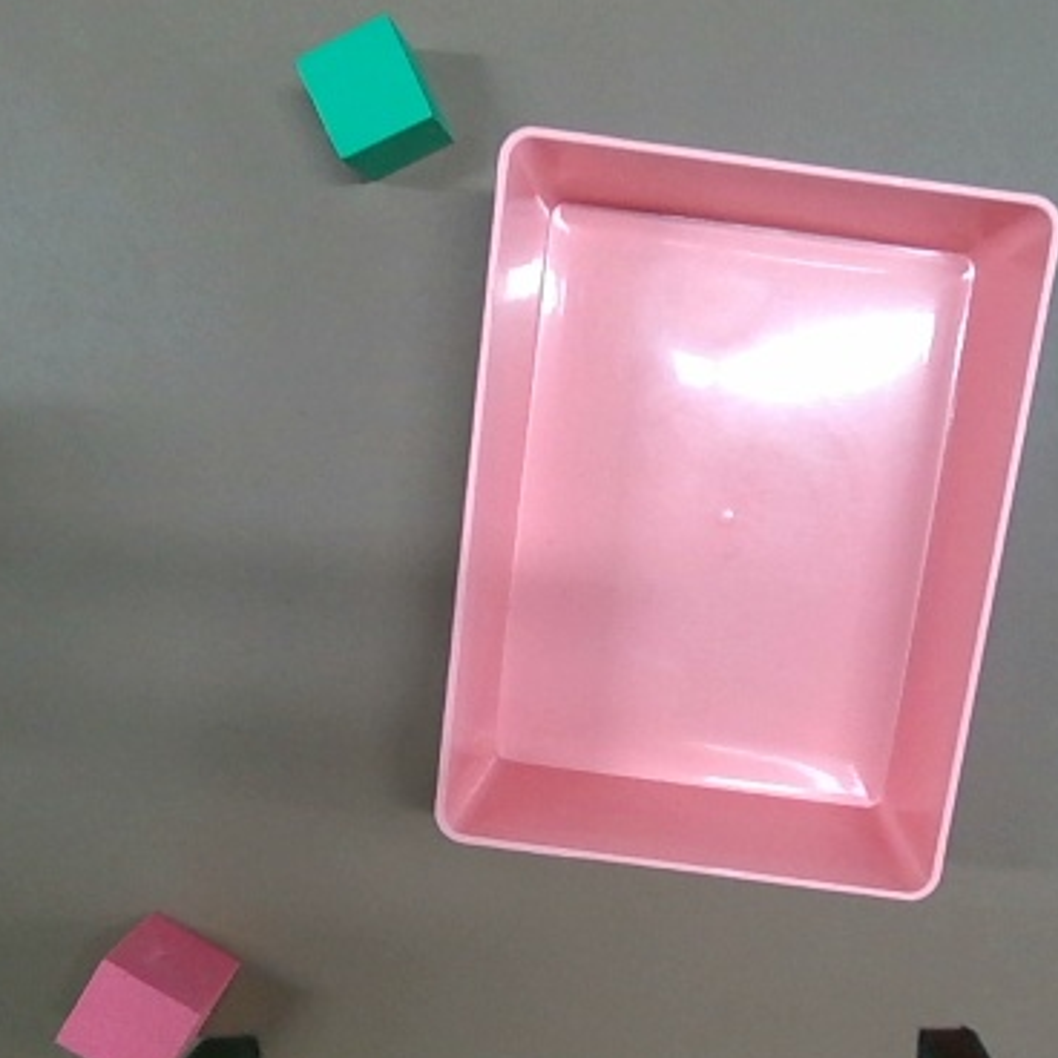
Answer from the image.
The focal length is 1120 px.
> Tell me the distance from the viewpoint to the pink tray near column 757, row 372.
58.0 cm
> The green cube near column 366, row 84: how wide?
5.1 cm
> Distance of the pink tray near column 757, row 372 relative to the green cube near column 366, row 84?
23.1 cm
